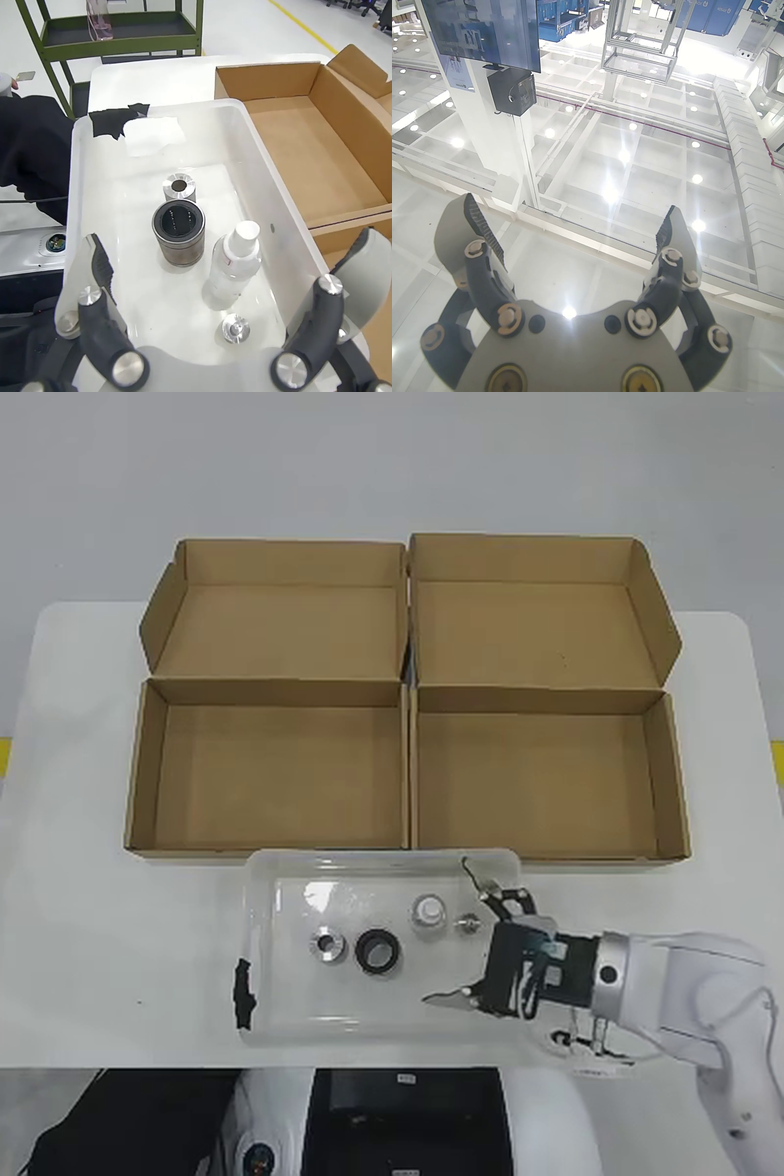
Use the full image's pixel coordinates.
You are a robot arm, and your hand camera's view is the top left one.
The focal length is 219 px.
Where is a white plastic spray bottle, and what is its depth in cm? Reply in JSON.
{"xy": [237, 261], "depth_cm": 15.3}
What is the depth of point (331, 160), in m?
0.36
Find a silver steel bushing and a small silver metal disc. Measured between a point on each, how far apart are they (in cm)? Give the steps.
Silver steel bushing: at (180, 187), depth ≈ 25.9 cm
Small silver metal disc: at (237, 329), depth ≈ 23.0 cm
Gap across the image ≈ 16.9 cm
Depth gap = 25.9 - 23.0 = 2.9 cm
Total distance = √(gap across the image² + depth gap²) = √(16.9² + 2.9²) = 17.1 cm
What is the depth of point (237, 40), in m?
1.87
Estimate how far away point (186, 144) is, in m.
0.28
